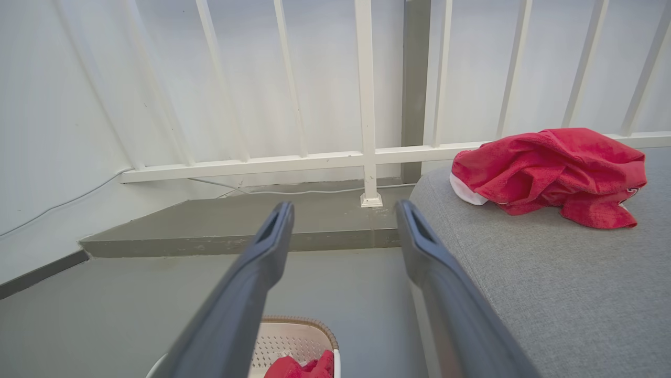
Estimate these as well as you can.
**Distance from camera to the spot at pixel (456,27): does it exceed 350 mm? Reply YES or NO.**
YES

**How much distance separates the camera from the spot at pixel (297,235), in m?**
0.778 m

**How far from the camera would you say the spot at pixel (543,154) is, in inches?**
11.0 in

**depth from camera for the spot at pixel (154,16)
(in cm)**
82.5 cm

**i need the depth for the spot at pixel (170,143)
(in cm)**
93.3 cm

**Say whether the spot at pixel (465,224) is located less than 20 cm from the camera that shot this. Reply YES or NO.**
NO

